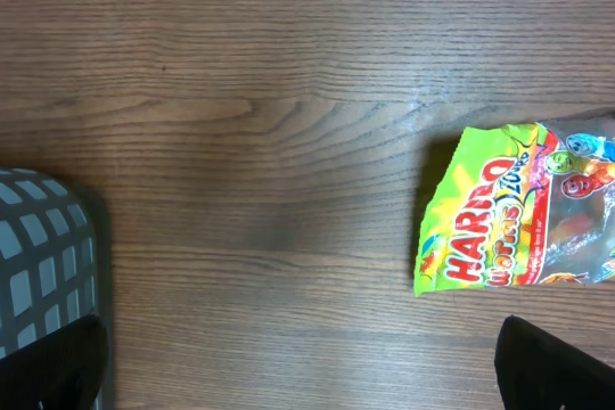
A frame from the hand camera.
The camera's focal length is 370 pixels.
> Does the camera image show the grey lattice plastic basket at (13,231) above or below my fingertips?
Above
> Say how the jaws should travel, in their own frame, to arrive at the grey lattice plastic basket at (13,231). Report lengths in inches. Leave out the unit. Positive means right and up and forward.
-6.0, -1.1, 4.0
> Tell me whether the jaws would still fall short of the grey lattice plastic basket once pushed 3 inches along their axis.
Yes
